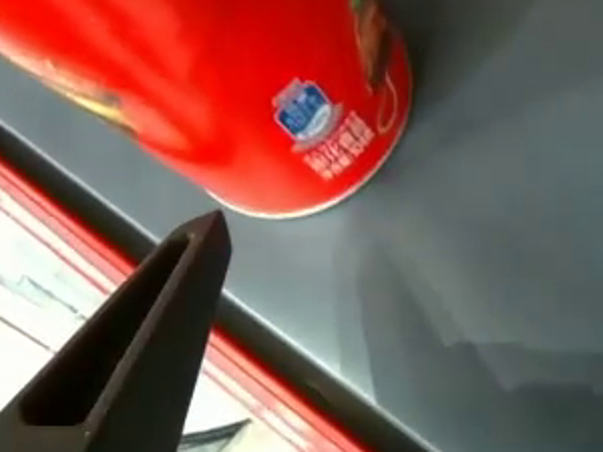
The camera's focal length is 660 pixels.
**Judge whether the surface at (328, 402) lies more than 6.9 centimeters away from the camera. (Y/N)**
Y

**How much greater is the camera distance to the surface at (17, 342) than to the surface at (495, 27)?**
~123.3 centimeters

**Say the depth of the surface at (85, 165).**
~21.9 centimeters

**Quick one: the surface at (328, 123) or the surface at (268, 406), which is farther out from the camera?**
the surface at (268, 406)

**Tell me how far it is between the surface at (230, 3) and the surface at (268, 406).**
~10.8 centimeters

